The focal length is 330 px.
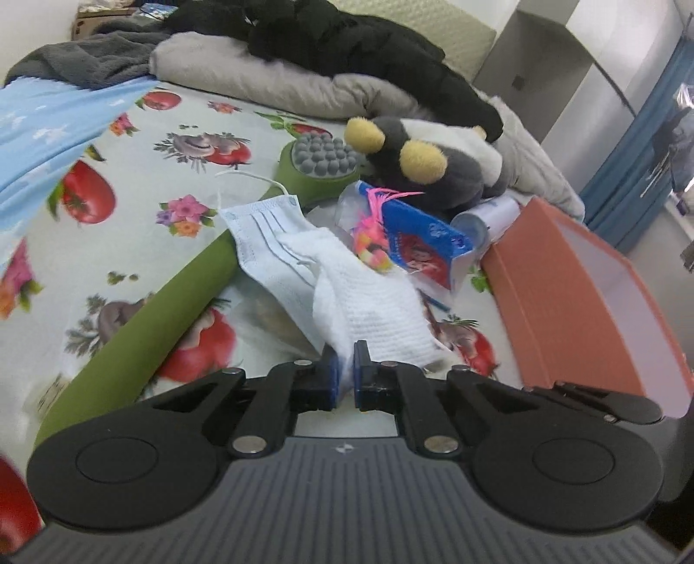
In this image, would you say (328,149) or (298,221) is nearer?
(298,221)

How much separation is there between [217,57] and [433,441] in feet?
2.158

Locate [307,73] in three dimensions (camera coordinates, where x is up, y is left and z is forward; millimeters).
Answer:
(386, 75, 541)

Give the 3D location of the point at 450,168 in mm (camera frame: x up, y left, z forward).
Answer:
(124, -122, 355)

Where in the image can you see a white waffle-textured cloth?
[369,304]

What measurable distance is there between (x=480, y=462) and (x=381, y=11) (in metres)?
1.984

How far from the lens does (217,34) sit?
547mm

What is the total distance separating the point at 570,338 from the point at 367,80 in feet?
1.733

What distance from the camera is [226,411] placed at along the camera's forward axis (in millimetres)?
76

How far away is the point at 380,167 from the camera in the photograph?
0.434m

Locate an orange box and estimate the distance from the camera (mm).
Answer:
[564, 295], 273 mm

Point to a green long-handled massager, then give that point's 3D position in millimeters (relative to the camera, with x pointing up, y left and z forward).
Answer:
(174, 295), at (-14, 113, 192)

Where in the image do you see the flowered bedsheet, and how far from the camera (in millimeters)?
[152,174], 287 millimeters

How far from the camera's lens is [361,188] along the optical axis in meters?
0.326

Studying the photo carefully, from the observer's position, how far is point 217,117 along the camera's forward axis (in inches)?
15.95

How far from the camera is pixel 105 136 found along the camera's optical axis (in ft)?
0.849

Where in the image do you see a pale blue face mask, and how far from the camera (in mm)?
(260,230), 261 mm

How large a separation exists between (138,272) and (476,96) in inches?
25.47

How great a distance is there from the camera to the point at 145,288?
0.211 m

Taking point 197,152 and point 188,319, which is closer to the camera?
point 188,319

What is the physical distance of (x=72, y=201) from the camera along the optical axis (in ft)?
0.640

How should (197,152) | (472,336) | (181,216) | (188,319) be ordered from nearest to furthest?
(188,319)
(181,216)
(472,336)
(197,152)
